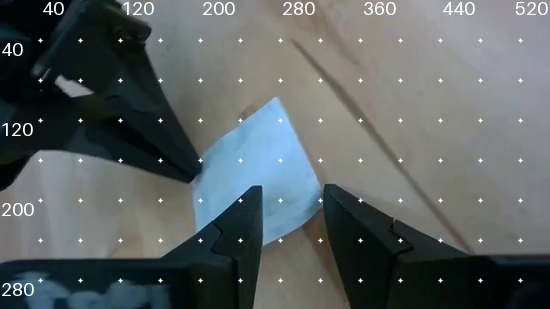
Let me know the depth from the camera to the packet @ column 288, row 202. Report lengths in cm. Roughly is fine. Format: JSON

{"estimate_cm": 11}

